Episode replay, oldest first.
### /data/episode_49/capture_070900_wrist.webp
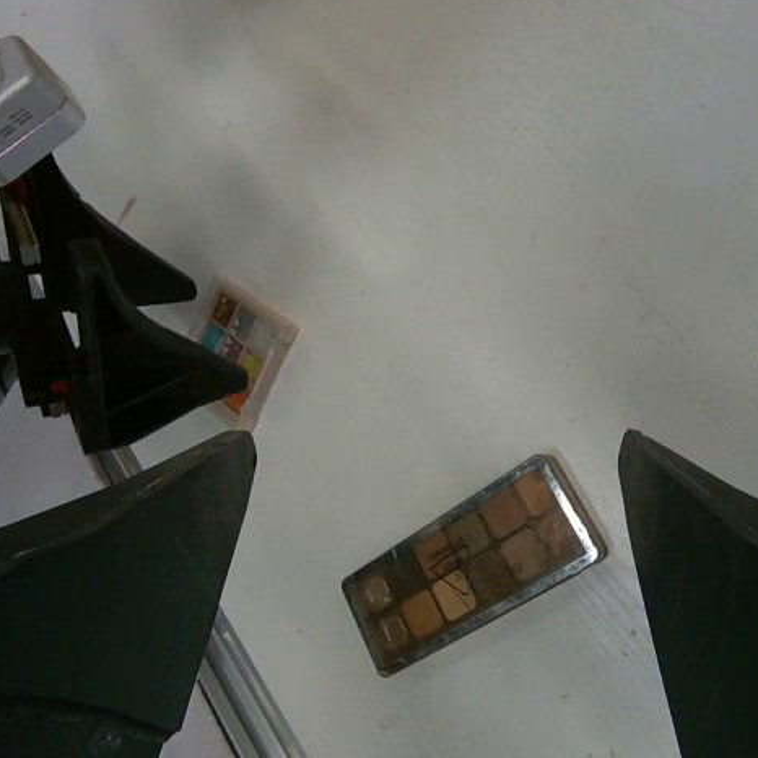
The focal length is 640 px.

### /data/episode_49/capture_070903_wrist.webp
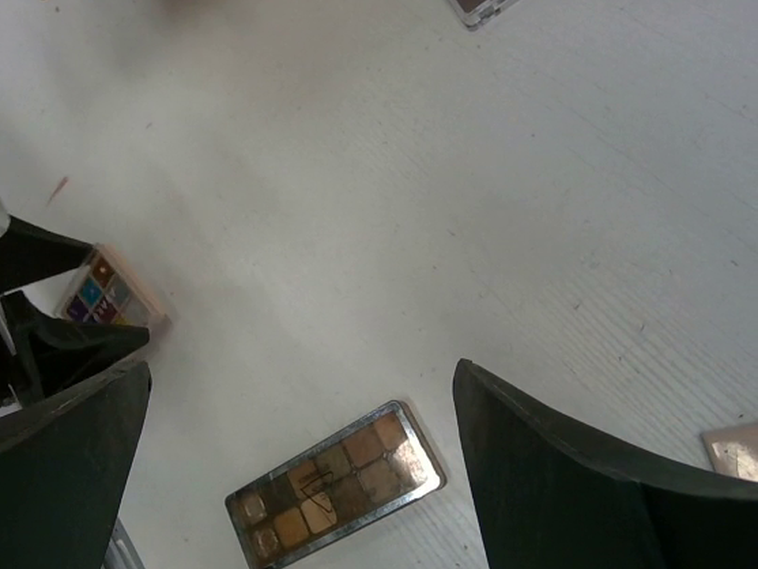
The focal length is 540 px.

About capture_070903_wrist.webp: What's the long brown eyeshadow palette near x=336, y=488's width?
52 millimeters.
